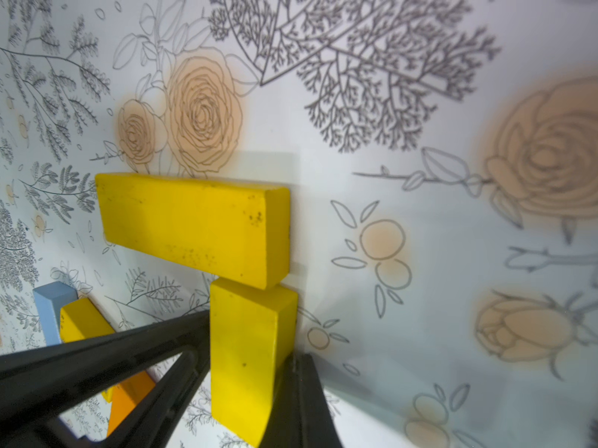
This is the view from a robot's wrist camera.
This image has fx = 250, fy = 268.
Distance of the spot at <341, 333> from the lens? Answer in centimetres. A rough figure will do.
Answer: Estimated at 9 centimetres.
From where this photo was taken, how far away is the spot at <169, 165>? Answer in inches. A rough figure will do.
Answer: Close to 4 inches.
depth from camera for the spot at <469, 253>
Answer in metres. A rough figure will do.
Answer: The depth is 0.07 metres.
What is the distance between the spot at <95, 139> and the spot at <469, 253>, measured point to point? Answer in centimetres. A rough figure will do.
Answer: I get 17 centimetres.
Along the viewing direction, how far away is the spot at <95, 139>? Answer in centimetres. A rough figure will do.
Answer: Maybe 13 centimetres.
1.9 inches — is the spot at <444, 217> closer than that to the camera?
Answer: no
